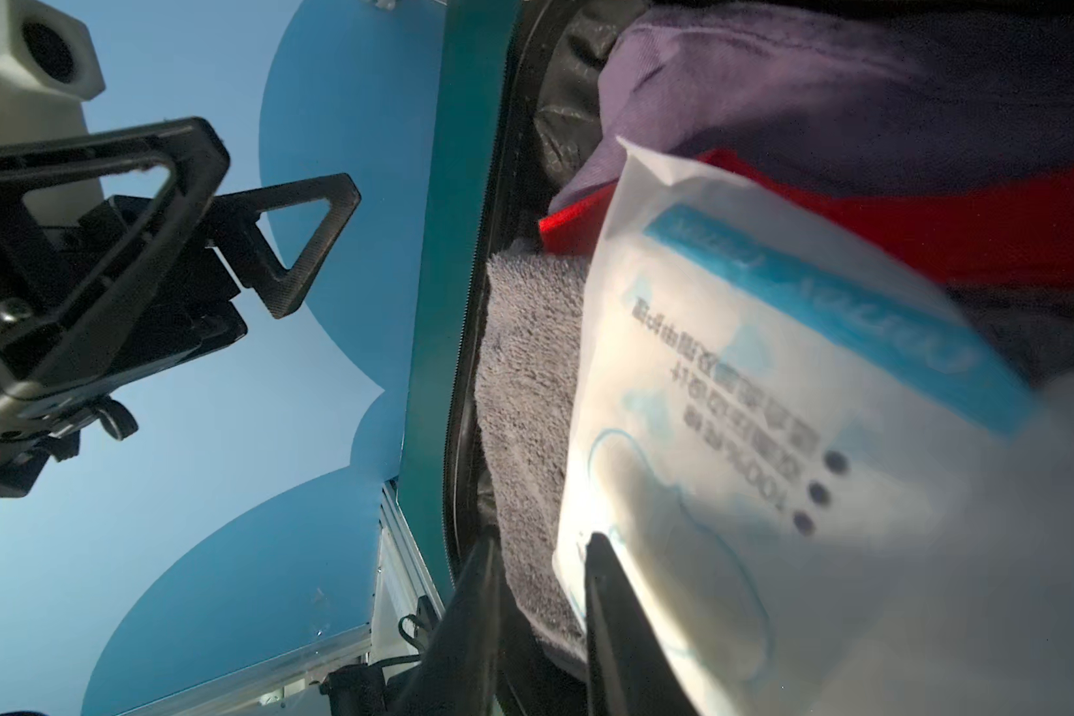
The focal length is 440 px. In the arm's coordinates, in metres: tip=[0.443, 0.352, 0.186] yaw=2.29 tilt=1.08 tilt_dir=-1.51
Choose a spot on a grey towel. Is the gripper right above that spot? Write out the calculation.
Grey towel: pixel (525, 355)
Where the gripper would land: (632, 536)
Error right in the picture ≈ -0.080 m
Error up in the picture ≈ 0.046 m
Picture right, in the arm's axes = (cos(yaw), sin(yaw)) = (cos(2.29), sin(2.29)) = (-0.659, 0.752)
Picture up, in the arm's axes = (-sin(yaw), cos(yaw)) = (-0.752, -0.659)
Move = error right · picture right + error up · picture up = -0.080 · (-0.659, 0.752) + 0.046 · (-0.752, -0.659) = (0.018, -0.090) m
Target = tip + move = (0.443, 0.352) + (0.018, -0.090) = (0.461, 0.262) m
Distance to move = √(0.018² + (-0.090)²) = 0.092 m
Lined up (within 0.02 m)? 0.092 ≥ 0.02, so no
